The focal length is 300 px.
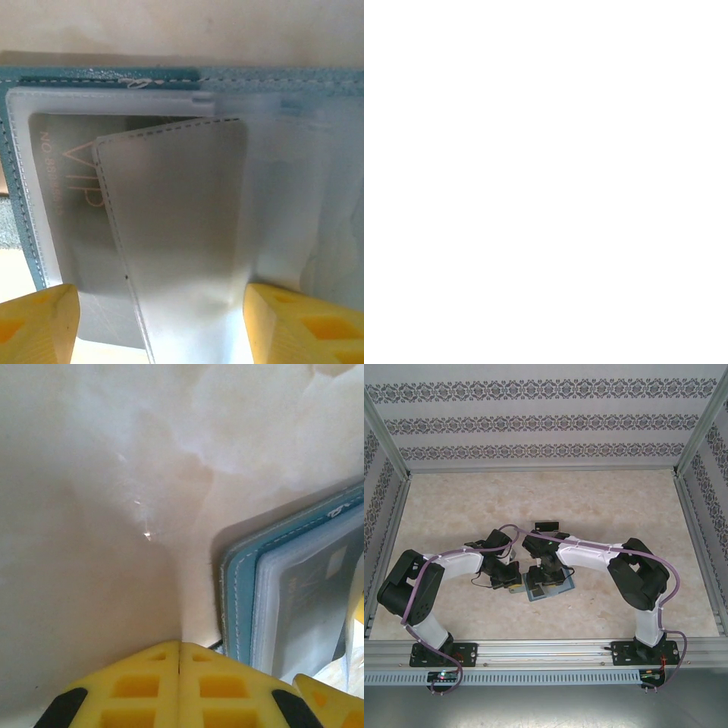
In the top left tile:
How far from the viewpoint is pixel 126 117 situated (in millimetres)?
75

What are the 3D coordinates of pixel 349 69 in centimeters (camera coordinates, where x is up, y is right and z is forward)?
(2.4, 3.6, 6.6)

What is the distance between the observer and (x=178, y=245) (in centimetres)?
8.8

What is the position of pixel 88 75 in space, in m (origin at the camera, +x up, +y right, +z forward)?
(0.027, -0.023, 0.074)

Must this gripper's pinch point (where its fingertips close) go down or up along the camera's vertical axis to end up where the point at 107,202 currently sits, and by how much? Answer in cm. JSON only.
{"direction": "up", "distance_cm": 3.0}

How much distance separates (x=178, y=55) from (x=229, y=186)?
1.36 inches

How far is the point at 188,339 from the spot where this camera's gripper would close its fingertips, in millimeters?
24

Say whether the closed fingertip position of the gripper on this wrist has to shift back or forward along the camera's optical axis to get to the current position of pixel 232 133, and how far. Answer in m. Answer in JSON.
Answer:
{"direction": "back", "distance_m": 0.020}

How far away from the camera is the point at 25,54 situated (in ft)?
0.25

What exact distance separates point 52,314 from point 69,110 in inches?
2.04

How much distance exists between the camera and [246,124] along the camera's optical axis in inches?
2.80

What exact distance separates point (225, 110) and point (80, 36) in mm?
40

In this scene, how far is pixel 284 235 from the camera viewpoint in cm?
8.1

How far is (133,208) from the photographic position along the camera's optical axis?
0.09m

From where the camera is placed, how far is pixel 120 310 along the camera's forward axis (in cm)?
10.4

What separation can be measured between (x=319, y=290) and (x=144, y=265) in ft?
0.17

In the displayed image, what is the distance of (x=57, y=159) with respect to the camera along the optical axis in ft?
0.27

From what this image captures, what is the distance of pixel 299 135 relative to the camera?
7.1cm

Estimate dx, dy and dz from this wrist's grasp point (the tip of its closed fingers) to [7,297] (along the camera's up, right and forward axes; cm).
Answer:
(-1.4, -7.0, 3.1)

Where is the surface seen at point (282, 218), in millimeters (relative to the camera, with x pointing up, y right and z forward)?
(-9, 26, 79)

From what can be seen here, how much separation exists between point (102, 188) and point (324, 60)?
6.3 centimetres
